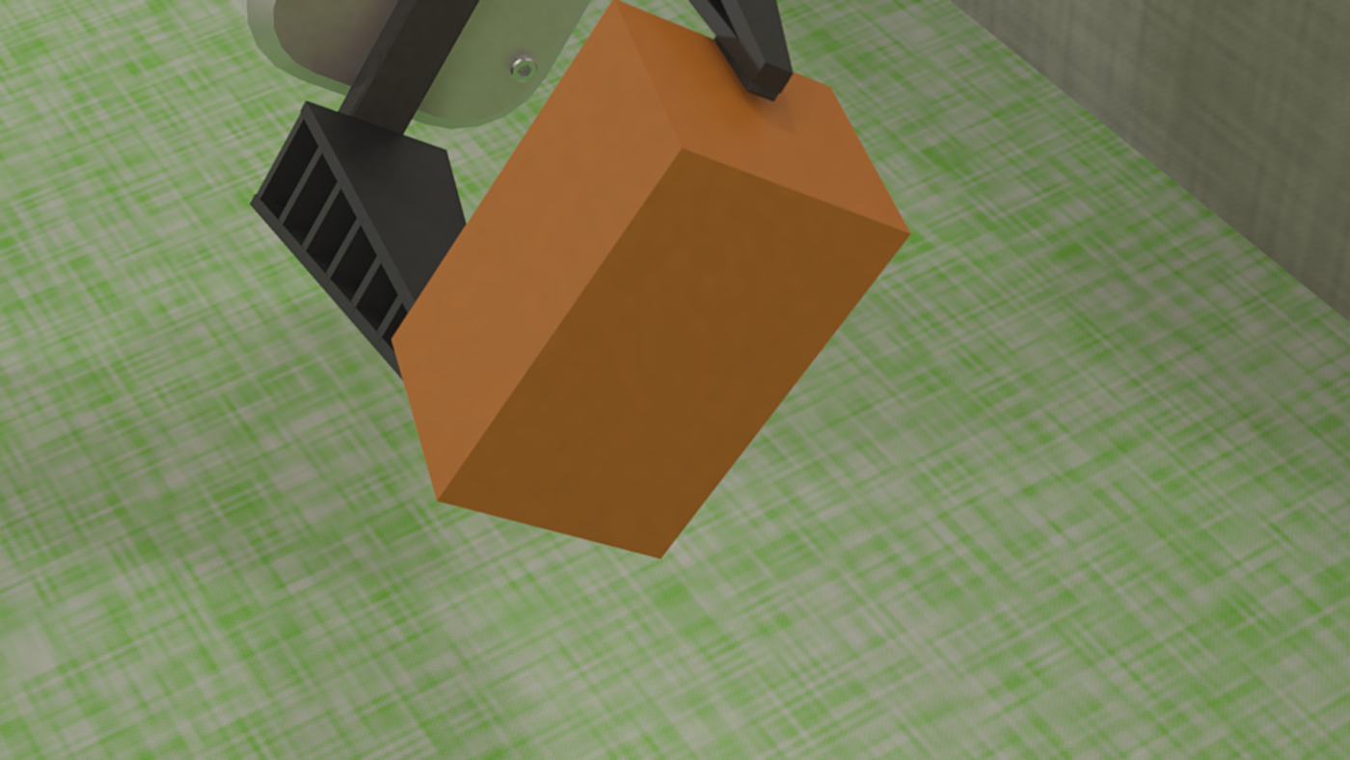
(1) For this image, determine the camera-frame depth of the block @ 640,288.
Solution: Roughly 31.2 cm from the viewpoint.
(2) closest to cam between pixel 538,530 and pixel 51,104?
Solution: The closer one is pixel 538,530.
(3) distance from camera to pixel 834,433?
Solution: The depth is 59.4 cm.
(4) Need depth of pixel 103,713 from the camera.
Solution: Maybe 53.9 cm.
